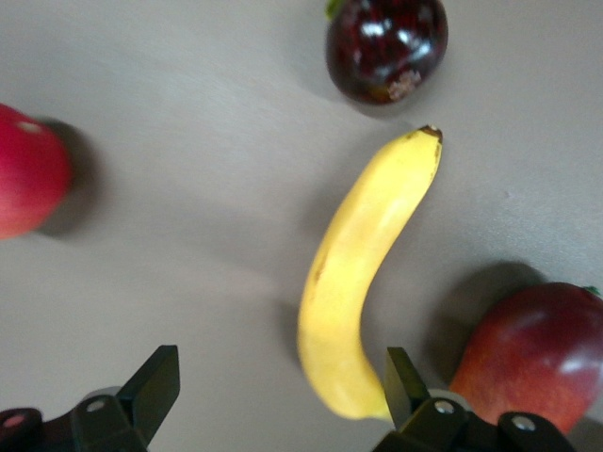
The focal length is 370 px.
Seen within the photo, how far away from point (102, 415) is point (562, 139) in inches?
10.39

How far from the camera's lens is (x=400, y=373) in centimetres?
12.9

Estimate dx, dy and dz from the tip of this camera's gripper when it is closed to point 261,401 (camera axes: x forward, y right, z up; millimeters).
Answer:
(100, -21, -63)

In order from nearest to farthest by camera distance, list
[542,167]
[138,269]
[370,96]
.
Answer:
[370,96] < [542,167] < [138,269]

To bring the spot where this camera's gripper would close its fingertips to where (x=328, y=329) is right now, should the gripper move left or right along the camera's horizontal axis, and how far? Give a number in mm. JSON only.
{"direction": "right", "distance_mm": 24}

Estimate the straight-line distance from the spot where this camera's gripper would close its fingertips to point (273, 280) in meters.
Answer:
0.089

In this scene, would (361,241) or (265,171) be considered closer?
(361,241)

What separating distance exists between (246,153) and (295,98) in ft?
0.152

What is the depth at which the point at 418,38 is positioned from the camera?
0.562 ft

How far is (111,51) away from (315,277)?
0.191 meters

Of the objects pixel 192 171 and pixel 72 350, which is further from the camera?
pixel 72 350

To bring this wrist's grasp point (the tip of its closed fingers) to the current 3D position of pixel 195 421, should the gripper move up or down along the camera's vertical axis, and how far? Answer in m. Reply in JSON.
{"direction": "down", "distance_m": 0.081}

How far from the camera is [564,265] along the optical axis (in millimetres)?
230

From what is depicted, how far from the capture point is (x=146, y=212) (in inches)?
9.69

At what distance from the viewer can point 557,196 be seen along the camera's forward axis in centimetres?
22.3

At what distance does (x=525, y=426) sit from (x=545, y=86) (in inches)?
7.85

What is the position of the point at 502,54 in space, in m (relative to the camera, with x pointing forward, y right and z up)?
(0.212, 0.116, 0.103)

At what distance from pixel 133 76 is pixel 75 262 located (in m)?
0.134

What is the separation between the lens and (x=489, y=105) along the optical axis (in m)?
0.218

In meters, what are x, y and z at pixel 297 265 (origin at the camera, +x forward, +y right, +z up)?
(0.245, -0.005, -0.023)

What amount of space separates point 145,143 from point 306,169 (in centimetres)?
10.7

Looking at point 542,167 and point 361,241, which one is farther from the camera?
point 542,167

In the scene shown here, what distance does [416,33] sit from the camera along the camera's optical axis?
0.560 ft

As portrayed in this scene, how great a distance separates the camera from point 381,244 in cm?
20.3

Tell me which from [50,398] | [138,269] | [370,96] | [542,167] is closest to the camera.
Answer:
[370,96]

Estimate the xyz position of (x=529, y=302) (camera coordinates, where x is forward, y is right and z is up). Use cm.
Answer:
(20.1, 12.5, -4.0)

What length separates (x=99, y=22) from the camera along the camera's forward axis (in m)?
0.227
